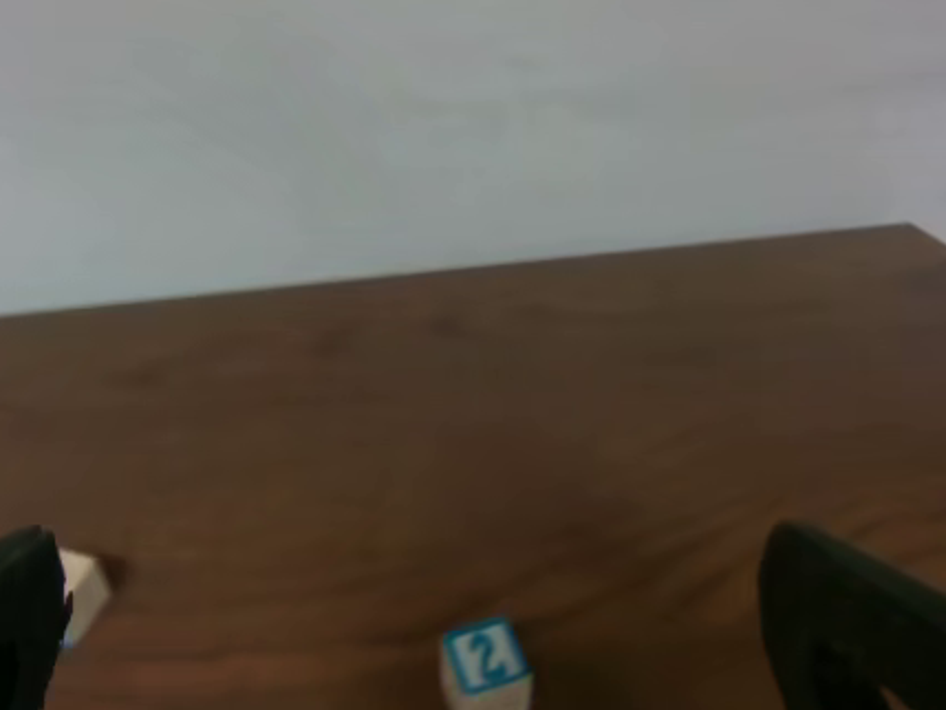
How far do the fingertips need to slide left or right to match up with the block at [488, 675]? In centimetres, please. right 3.5cm
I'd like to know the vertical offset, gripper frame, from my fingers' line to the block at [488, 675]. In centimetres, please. down 18.1cm
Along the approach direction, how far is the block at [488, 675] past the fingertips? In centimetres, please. 13.2cm
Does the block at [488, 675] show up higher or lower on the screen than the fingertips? lower
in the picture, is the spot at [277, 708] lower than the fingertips yes
